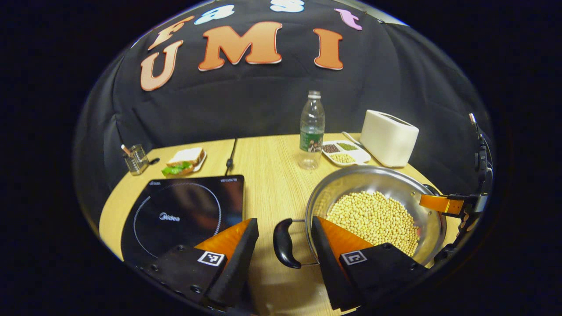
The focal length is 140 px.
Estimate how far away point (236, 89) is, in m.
0.521
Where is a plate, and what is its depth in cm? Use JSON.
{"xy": [199, 164], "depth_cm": 40.7}
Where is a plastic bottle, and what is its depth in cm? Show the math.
Pixel: (311, 131)
Edges: (300, 129), (324, 131)
Size in the image = sqrt((324 - 300)**2 + (131 - 129)**2) = 24 px
True size ~ 6.1 cm
Depth = focal length * true size / size in the image = 140 * 6.1 / 24 = 35.6 cm
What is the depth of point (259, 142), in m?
0.578
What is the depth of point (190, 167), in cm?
37.1
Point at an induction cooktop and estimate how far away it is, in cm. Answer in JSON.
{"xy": [184, 215], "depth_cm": 18.6}
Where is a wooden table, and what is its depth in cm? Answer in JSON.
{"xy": [272, 175], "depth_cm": 37.3}
